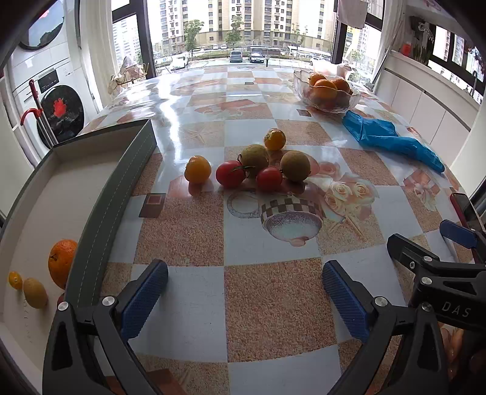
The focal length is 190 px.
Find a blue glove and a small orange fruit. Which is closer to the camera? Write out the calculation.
Blue glove: pixel (368, 132), depth ≈ 20.2 cm
Small orange fruit: pixel (198, 167), depth ≈ 14.5 cm
Compare the depths: 14.5 < 20.2
Closer to the camera: small orange fruit
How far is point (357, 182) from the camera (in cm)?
16.2
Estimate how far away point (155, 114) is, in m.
0.26
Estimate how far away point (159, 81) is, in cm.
40.5
